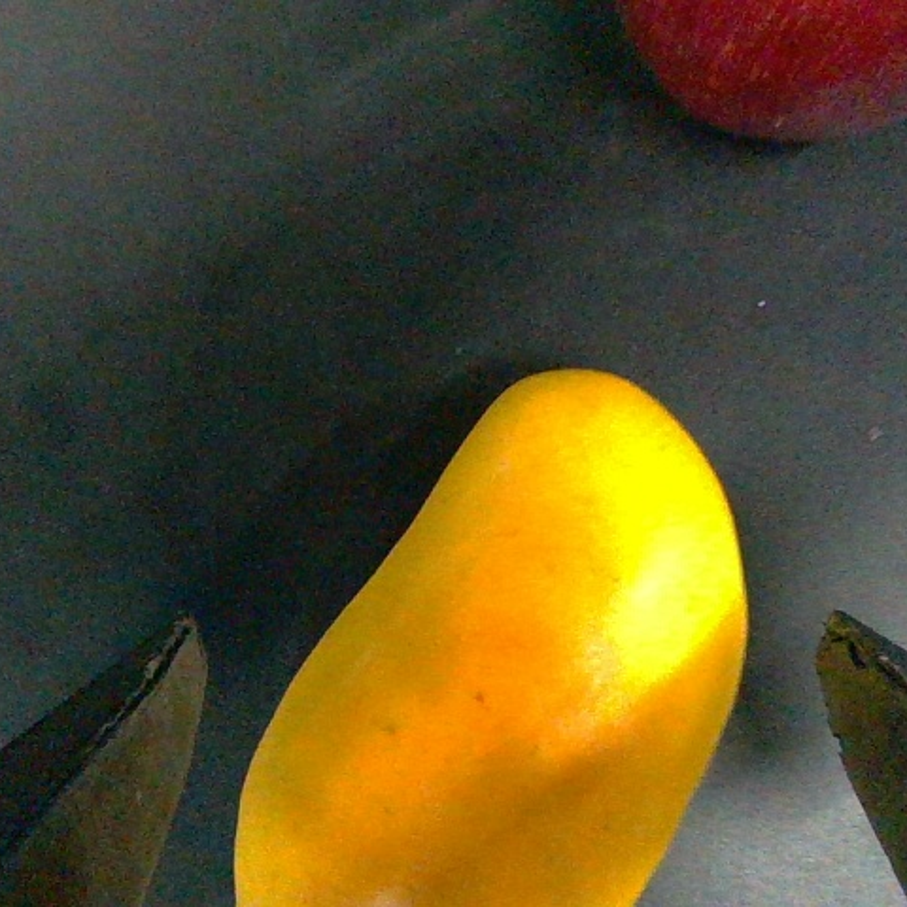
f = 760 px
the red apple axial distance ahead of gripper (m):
0.04
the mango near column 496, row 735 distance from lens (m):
0.09
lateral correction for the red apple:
right
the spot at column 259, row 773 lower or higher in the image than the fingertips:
lower
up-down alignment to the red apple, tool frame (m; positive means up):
0.07
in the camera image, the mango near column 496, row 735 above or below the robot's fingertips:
below
